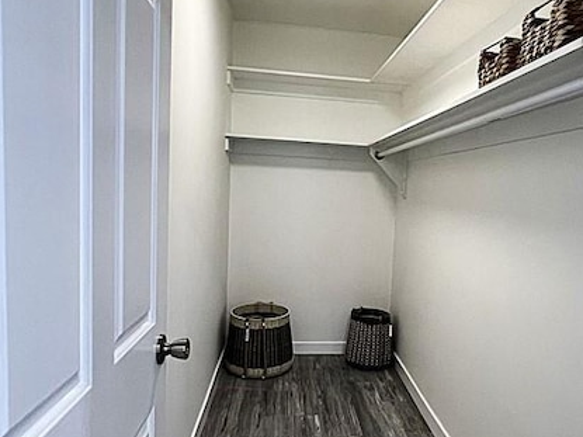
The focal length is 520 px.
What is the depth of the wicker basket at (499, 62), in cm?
182.1
